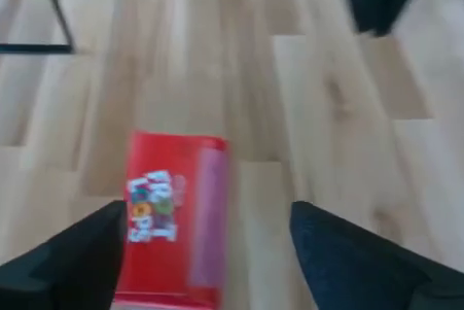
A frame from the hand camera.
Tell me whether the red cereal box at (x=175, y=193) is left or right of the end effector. left
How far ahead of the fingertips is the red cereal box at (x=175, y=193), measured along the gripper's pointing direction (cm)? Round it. around 2 centimeters
